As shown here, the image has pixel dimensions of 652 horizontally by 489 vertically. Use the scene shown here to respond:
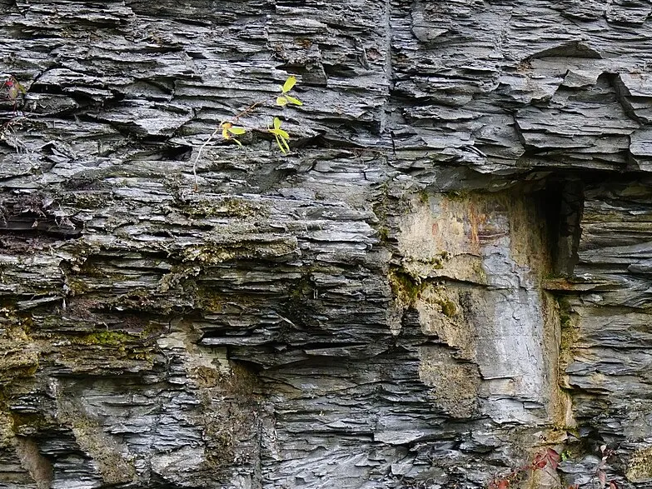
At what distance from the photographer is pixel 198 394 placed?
3.64m

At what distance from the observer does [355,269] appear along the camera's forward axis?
356cm

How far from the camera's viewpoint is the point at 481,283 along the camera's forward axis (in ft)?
12.6

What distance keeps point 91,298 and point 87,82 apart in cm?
75

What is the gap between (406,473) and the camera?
3.85 m

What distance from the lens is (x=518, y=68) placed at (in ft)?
11.8

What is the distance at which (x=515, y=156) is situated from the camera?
12.0ft

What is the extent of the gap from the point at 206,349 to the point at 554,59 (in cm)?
172

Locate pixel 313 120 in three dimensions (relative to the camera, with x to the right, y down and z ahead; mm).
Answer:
(-38, -459, 3534)

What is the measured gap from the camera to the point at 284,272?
354 centimetres

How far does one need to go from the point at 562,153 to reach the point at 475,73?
1.55 ft

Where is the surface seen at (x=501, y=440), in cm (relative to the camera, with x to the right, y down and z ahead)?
(72, 79, 387)

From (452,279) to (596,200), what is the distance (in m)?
0.68

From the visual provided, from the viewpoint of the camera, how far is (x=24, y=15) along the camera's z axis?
3.40 m

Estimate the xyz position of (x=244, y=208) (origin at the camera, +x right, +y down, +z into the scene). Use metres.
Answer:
(-0.28, -0.13, 3.49)

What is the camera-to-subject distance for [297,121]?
3521 mm

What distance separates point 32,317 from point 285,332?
34.2 inches

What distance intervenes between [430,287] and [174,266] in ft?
3.23
